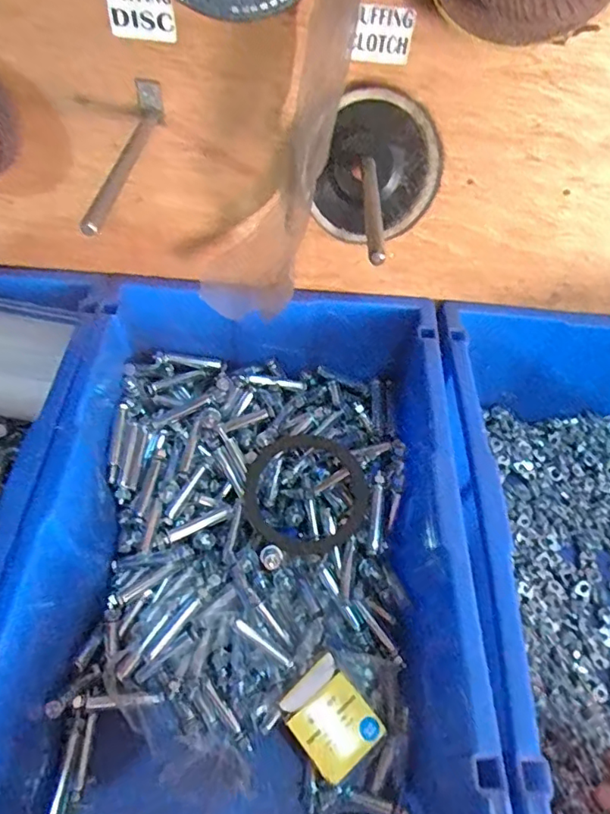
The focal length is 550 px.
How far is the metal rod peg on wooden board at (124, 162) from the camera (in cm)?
32.8
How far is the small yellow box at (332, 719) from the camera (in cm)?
39.8
